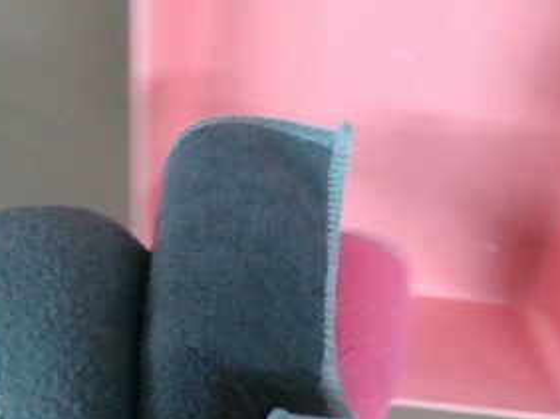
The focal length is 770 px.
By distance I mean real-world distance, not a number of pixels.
Measure the spot at pixel [374, 153] to the spot at pixel [108, 195], straight line.
Answer:
Around 6.5 inches.
For this image, is the camera closer to the spot at pixel [292, 318] or not, when compared with the spot at pixel [108, 195]?
Answer:
Yes
What is the distance between the camera and the spot at pixel [251, 42]?
Answer:
Roughly 17.0 inches from the viewpoint.
Calculate the distance from the spot at pixel [493, 193] to the spot at pixel [98, 2].
Answer:
Best guess: 9.8 inches.
